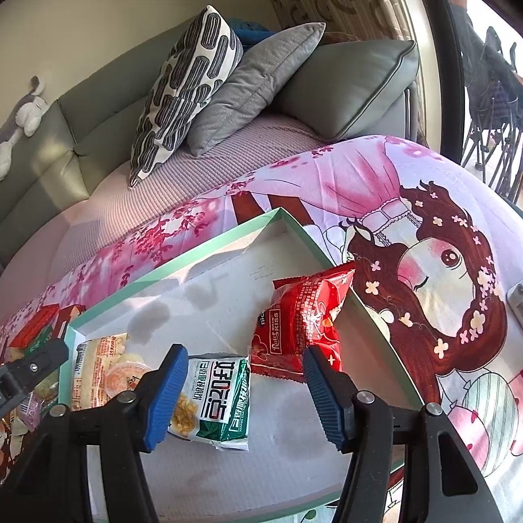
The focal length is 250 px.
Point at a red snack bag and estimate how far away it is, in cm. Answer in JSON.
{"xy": [298, 322], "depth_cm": 13.9}
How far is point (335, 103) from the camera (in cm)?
33.0
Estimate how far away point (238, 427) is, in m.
0.14
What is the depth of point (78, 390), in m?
0.17
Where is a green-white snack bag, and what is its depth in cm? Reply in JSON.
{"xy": [216, 398], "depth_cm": 14.5}
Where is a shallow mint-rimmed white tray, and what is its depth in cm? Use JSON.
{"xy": [303, 235], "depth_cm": 21.2}
